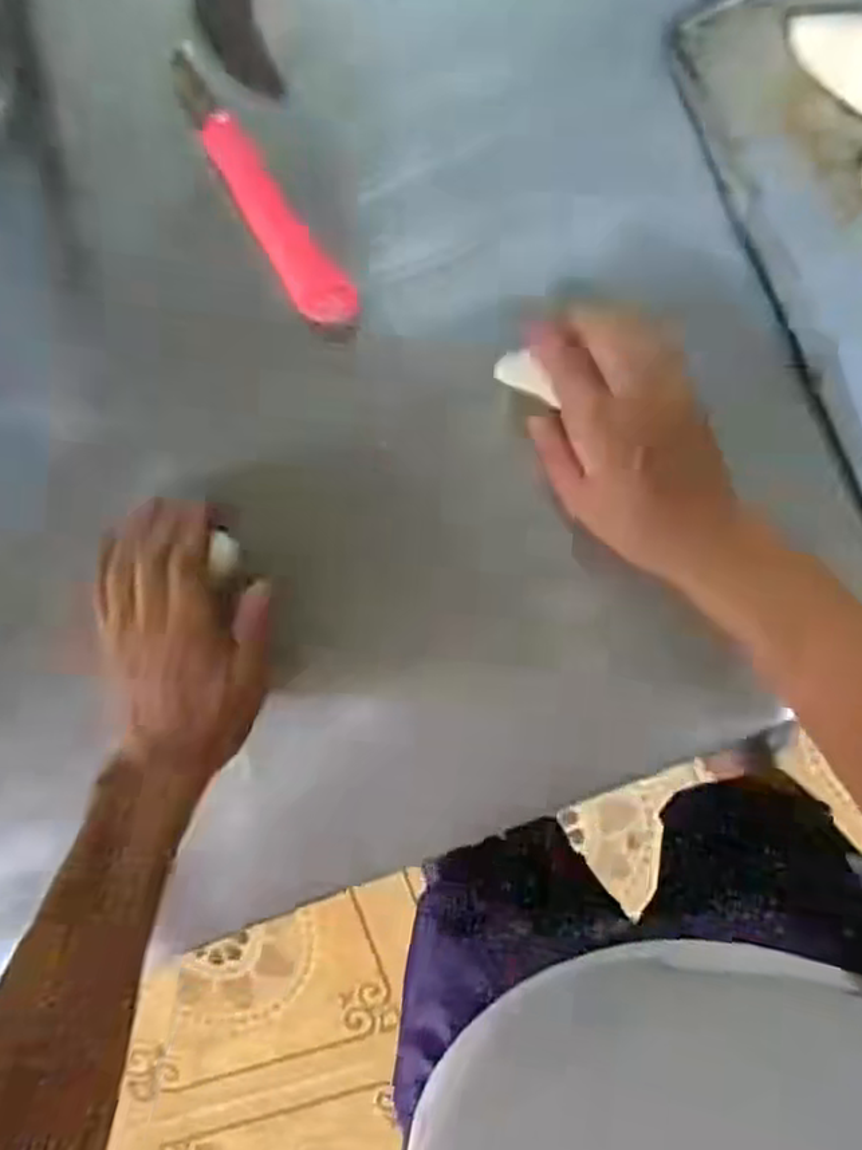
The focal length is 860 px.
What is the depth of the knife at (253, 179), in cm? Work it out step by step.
Opposite edges: (171, 62), (354, 323)
Physical size parallel to the image plane: about 19.1 cm
Size in the image = sqrt((354 - 171)^2 + (323 - 62)^2) = 319 px
Distance = focal length * physical size / size in the image = 860 * 19.1 / 319 = 51.5 cm
